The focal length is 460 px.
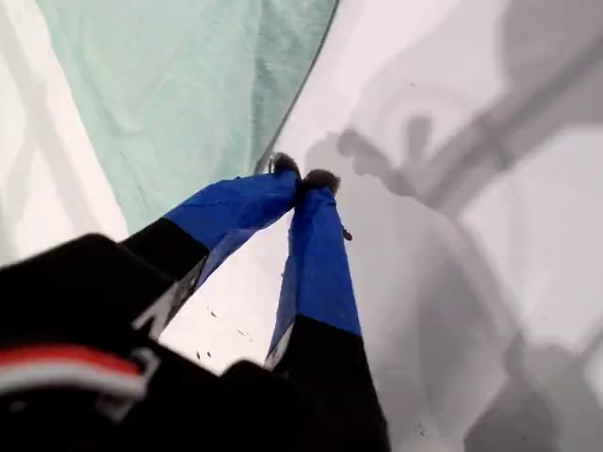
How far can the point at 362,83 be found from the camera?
0.175 meters

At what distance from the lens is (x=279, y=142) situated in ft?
0.670

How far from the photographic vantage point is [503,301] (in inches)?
6.19

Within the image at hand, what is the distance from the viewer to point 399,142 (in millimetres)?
170

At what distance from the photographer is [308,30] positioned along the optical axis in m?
0.177

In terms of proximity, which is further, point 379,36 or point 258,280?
point 258,280

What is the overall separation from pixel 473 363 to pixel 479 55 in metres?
0.106

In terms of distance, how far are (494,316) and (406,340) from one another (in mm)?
36

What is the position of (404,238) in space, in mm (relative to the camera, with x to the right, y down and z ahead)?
(40, 5, 176)

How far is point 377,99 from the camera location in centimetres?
17.2

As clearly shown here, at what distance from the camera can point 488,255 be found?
0.517 ft

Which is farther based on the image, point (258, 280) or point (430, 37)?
point (258, 280)

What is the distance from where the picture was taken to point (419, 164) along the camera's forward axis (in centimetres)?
16.7

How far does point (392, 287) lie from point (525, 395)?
0.187 ft

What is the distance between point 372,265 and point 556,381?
7.3 centimetres

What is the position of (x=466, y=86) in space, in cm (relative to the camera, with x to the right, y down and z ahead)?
(5.5, -4.6, 15.1)

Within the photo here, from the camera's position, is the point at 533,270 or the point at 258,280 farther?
the point at 258,280

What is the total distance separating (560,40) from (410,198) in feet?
0.218

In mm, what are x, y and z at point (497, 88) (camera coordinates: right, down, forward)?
(62, -43, 146)

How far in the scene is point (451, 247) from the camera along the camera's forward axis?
16.5cm

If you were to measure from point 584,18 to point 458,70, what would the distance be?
3.6 centimetres

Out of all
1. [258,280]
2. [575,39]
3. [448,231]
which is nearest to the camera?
[575,39]

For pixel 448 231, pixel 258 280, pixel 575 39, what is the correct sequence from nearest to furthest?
pixel 575 39 → pixel 448 231 → pixel 258 280
